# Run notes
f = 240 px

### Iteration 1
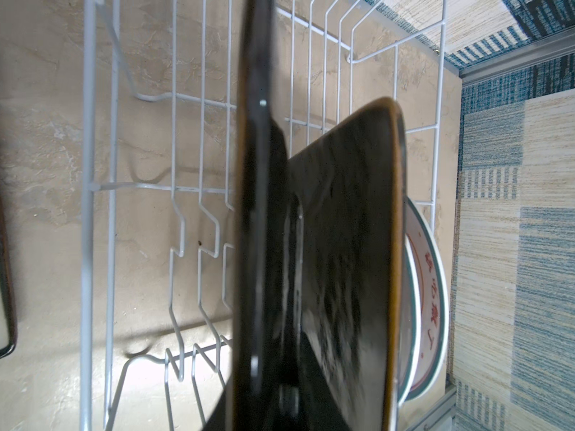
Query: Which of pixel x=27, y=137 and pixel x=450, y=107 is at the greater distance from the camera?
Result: pixel x=450, y=107

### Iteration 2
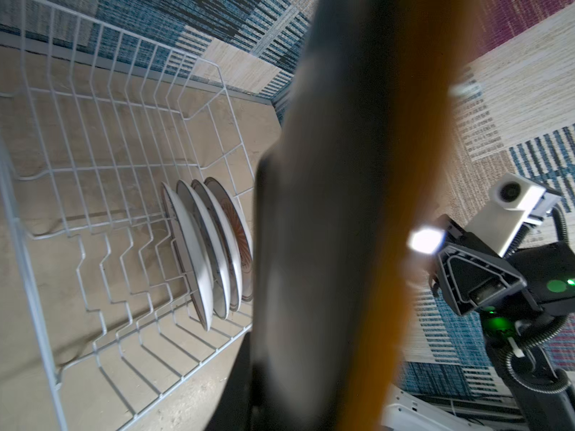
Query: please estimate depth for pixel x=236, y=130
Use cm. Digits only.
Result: 63.7
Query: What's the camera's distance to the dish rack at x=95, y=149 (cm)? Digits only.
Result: 36.6
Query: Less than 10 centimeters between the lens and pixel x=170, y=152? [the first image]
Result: Nope
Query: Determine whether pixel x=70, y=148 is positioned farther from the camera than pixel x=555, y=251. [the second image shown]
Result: Yep
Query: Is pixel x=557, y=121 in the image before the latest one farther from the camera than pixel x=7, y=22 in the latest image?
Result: Yep
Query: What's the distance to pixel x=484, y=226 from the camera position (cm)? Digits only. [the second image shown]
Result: 29.5
